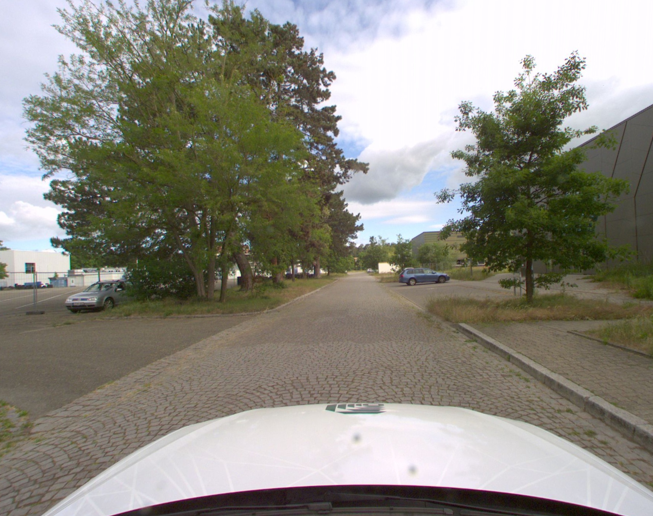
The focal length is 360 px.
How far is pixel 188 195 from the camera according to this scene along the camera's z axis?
1378 cm

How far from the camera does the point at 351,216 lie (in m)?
46.7

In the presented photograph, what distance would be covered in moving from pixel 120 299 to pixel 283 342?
41.0 feet

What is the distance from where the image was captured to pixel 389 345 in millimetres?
6846

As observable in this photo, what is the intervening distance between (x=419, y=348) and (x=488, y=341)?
135 centimetres

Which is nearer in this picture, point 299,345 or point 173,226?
point 299,345

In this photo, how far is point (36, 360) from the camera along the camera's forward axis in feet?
24.2

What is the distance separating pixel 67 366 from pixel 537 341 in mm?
8505

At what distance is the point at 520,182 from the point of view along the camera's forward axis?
993cm

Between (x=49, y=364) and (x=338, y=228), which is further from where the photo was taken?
(x=338, y=228)

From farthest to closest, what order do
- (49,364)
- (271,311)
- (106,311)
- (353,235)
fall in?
(353,235) > (106,311) > (271,311) > (49,364)

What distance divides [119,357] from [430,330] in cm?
674

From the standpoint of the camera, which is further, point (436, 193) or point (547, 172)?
point (436, 193)

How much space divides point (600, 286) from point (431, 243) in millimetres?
62584

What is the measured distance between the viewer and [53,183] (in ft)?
58.5

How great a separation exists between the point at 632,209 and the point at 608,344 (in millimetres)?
22222

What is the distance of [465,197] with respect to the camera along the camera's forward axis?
10656mm

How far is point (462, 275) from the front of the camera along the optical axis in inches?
1352

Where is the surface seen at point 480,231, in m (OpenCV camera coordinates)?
(4.95, -0.83, 11.10)

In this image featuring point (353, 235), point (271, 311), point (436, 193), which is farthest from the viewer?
point (353, 235)

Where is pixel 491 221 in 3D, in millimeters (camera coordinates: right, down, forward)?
(5176, -1112, 10819)

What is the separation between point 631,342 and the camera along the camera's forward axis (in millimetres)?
5216

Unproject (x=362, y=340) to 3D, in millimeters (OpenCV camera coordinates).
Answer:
(766, 1707, 7341)
